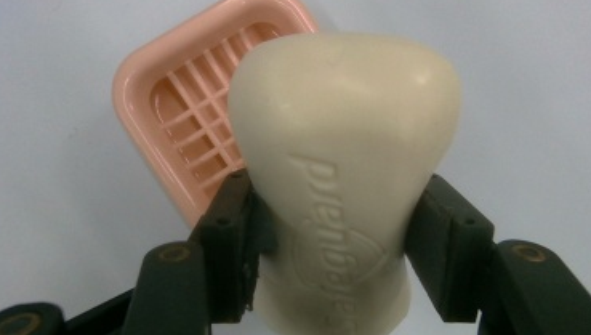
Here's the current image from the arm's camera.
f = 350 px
If I drew a straight line from the pink soap dish at (192, 114) to the spot at (402, 141), how long would it be in cm? Digits only.

9.6

Which is at a greater distance from the camera, the spot at (300, 330) or the pink soap dish at (192, 114)?

pink soap dish at (192, 114)

Tell me: the spot at (146, 130) or the spot at (132, 199), which is nearer the camera?

spot at (146, 130)

Which is closer to where the photo was taken from, the spot at (88, 32) or the spot at (402, 141)?

spot at (402, 141)

checking depth order, the spot at (119, 173) or the spot at (436, 135) nearer the camera?

spot at (436, 135)

What is the direct line distance between the spot at (436, 135) and the spot at (88, 32) in cm? Digits only.

15.4

